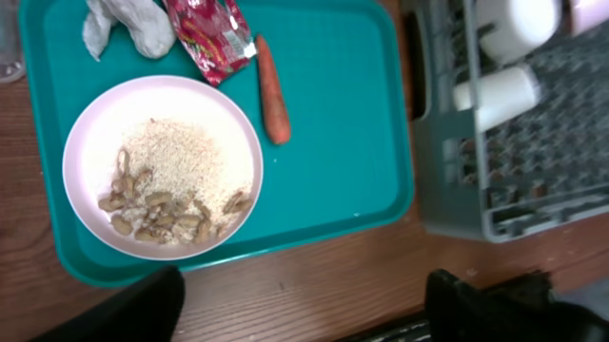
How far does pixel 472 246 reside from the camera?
493 millimetres

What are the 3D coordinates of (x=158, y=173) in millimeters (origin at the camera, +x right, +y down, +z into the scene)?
(-149, 2, 313)

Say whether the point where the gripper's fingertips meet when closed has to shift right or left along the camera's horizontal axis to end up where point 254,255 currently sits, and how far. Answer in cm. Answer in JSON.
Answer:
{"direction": "left", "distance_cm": 5.6}

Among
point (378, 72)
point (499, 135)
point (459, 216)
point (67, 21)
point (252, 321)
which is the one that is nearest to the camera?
point (67, 21)

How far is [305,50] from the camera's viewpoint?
0.388 meters

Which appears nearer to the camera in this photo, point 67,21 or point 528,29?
point 67,21

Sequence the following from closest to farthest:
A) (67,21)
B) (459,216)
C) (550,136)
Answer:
(67,21)
(459,216)
(550,136)

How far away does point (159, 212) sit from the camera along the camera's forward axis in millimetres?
312

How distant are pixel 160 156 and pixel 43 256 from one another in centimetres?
14.1

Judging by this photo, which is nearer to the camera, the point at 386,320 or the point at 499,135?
the point at 386,320

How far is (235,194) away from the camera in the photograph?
0.347 metres

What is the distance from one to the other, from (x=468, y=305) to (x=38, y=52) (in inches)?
14.91

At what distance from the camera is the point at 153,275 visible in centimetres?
8.1

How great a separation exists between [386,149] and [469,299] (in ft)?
1.222

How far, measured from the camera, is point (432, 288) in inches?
3.62

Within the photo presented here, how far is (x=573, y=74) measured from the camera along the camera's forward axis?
1.791 ft

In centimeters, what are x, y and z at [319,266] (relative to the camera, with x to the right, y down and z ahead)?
(1.7, 12.1, 39.5)

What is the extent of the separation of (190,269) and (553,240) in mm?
634

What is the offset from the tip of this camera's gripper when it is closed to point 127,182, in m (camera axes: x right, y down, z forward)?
(-0.173, -0.023, 0.204)

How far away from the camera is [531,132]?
511mm

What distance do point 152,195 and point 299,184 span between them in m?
0.163

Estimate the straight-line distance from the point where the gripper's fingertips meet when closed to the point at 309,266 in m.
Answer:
0.306

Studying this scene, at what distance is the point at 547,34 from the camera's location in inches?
16.67

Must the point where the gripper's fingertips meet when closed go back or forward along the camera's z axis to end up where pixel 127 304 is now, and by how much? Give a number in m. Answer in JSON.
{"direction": "back", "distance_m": 0.028}

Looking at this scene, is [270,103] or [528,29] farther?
[528,29]

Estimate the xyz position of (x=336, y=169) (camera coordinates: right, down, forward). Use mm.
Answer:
(40, -3, 402)

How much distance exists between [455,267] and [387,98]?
28.2cm
